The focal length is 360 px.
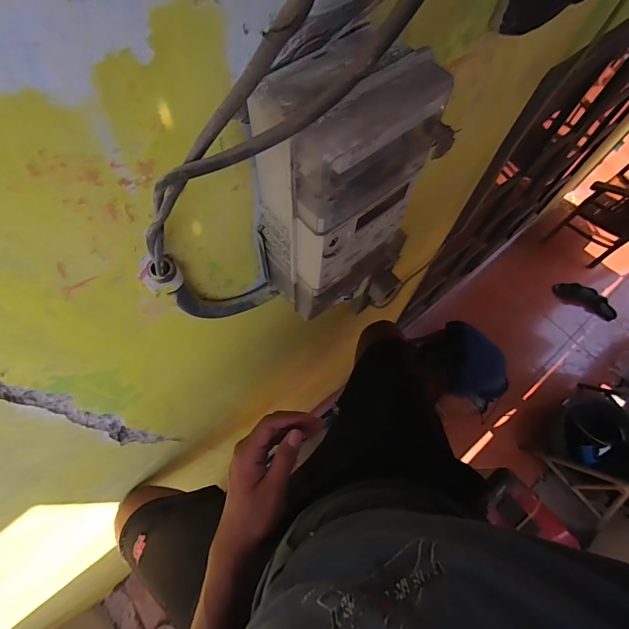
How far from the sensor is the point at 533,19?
0.368 meters

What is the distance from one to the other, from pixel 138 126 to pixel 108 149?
0.023 meters

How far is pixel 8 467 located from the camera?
1.276 ft

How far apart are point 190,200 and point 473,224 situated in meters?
1.354

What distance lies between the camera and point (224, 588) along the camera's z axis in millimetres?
340

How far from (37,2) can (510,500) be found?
1677mm

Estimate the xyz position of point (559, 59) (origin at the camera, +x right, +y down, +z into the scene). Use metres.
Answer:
(0.411, -0.428, 0.603)

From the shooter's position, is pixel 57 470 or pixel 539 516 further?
pixel 539 516

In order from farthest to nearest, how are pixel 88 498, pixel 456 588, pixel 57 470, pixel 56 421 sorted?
1. pixel 88 498
2. pixel 57 470
3. pixel 56 421
4. pixel 456 588

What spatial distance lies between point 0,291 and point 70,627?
1846 mm

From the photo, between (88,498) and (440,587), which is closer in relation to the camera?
(440,587)

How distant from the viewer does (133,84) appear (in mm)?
205

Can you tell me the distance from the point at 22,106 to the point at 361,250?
0.916 ft

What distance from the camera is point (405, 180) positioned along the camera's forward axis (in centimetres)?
32.2

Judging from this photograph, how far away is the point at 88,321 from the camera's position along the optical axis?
1.036ft

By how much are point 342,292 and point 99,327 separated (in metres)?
0.279

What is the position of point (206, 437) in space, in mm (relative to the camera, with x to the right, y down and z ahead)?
(-259, 295, 862)

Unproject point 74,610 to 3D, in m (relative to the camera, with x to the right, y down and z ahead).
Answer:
(-0.937, 1.155, 1.400)

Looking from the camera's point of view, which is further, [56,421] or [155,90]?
[56,421]

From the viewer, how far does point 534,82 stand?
24.51 inches

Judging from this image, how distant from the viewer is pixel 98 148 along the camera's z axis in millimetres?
217

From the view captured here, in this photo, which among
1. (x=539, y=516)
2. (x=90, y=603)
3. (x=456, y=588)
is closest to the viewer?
(x=456, y=588)

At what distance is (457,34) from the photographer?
14.75 inches
